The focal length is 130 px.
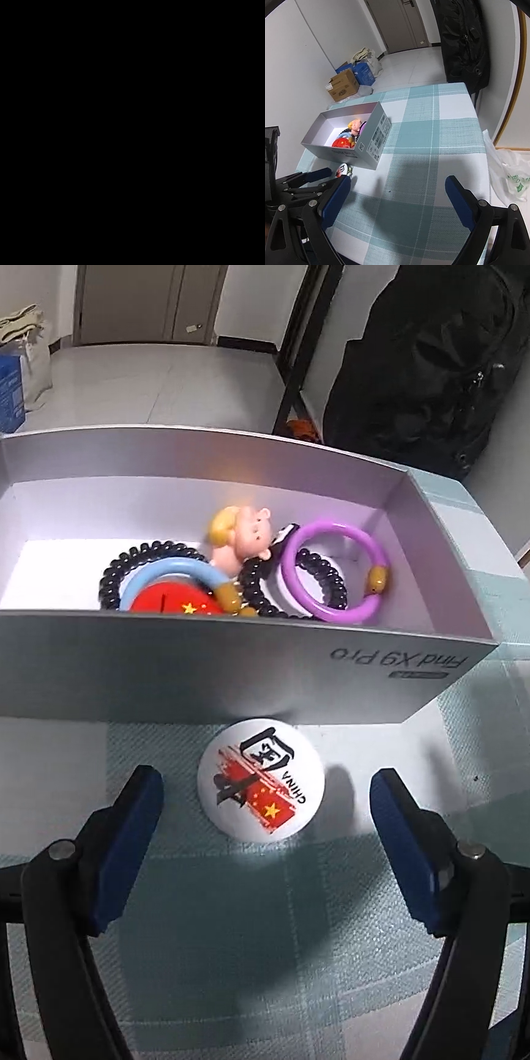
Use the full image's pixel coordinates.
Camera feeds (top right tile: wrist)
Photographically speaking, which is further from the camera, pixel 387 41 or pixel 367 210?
pixel 387 41

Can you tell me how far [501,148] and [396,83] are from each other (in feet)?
3.686

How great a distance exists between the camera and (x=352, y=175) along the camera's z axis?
201 mm

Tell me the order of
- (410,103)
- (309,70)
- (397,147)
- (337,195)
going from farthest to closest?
(309,70) → (410,103) → (397,147) → (337,195)

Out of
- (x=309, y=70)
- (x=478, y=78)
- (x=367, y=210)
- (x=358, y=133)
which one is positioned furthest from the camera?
(x=309, y=70)

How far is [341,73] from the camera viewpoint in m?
1.060

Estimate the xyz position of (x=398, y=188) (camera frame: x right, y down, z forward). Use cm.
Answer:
(0.2, 7.7, 16.2)

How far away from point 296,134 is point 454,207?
1.163 m

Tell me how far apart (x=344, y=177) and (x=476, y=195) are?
15.1 centimetres

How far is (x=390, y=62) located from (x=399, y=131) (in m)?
1.914

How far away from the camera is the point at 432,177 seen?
157 millimetres

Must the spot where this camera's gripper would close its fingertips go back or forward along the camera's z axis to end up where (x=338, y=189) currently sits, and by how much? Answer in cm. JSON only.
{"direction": "back", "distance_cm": 4.5}

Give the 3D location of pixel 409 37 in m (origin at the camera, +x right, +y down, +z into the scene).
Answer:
(0.212, -1.792, 1.851)

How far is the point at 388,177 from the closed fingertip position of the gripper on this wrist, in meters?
0.059

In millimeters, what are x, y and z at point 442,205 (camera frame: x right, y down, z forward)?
(55, 89, 127)

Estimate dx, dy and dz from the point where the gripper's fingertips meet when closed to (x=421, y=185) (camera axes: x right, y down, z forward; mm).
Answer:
(30, 24, 29)

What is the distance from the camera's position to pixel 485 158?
0.143 m

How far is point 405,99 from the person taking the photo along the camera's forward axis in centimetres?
29.2

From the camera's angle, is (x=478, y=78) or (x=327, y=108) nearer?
(x=478, y=78)

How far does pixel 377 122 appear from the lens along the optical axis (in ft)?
0.655

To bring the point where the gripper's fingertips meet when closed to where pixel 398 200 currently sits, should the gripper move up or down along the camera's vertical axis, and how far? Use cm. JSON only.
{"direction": "down", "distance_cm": 4.6}

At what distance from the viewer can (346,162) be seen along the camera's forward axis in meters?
0.208

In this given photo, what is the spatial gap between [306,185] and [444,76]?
129.0 centimetres

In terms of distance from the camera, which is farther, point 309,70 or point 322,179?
point 309,70

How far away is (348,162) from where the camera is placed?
0.664 ft

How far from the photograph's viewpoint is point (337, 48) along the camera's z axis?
1139mm

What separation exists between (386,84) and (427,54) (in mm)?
981
